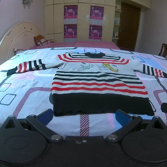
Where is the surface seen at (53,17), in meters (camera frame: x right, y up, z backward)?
(-0.836, 1.861, -2.130)

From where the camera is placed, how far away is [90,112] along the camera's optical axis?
0.276 m

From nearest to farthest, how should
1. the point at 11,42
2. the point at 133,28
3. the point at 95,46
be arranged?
the point at 11,42, the point at 95,46, the point at 133,28

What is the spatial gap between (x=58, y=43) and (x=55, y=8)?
1170 mm

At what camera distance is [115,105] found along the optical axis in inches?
11.74

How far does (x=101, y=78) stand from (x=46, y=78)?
0.255 m

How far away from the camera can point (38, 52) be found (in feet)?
2.419

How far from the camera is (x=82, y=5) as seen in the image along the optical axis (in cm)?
200.6

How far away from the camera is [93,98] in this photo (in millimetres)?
320

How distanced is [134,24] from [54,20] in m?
2.718

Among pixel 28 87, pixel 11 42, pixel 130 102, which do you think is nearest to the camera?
pixel 130 102

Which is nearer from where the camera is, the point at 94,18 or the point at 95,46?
the point at 95,46

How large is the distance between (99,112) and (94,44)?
1.861 metres

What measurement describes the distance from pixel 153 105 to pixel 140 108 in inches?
3.16

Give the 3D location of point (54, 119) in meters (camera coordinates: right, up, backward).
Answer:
(-0.082, -0.104, -0.253)

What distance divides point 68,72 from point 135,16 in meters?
3.622

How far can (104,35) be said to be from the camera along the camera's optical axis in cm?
256.9

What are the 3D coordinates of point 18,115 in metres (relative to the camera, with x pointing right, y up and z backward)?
(-0.215, -0.101, -0.247)

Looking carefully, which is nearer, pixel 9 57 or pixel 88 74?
pixel 88 74

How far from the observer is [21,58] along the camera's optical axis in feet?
2.147

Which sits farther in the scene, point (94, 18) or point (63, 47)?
point (94, 18)

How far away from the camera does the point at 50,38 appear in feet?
8.103

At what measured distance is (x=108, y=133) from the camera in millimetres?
222
